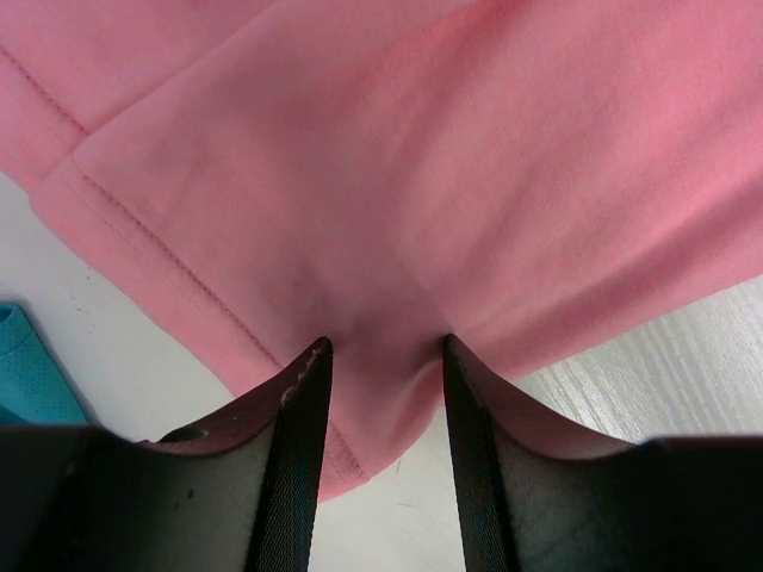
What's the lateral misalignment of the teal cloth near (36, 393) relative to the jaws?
For the teal cloth near (36, 393): 12 centimeters left.
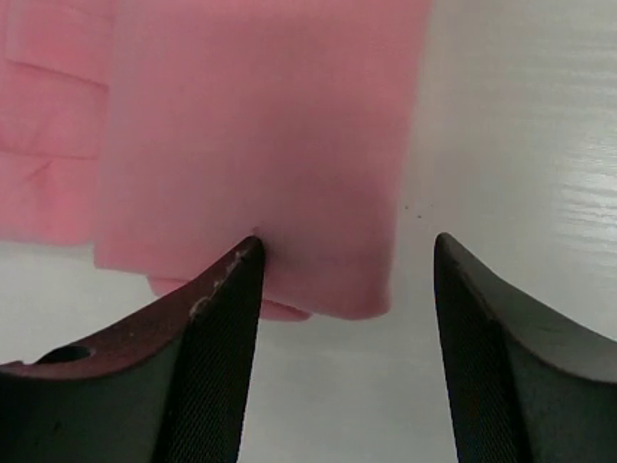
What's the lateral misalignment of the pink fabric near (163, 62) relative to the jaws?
For the pink fabric near (163, 62): 5 centimeters left.
